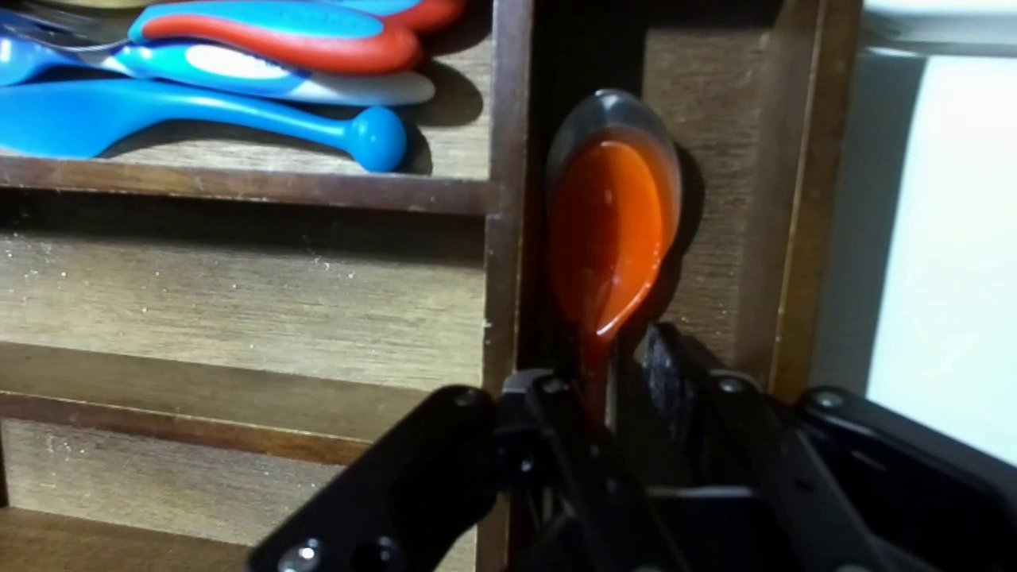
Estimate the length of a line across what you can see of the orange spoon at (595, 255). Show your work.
Real size ≈ 3.3 cm
Edge pixels: (548, 255), (665, 255)
Size in the image = 665 − 548 = 117 px
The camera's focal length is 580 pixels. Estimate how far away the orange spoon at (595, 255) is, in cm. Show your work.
Distance from the camera = focal length × real size ÷ size in the image = 580 × 3.3 ÷ 117 = 16.4 cm
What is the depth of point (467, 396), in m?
0.119
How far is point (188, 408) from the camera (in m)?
0.172
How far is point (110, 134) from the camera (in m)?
0.195
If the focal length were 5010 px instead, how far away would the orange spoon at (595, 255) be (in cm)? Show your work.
Distance from the camera = focal length × real size ÷ size in the image = 5010 × 3.3 ÷ 117 = 141.3 cm
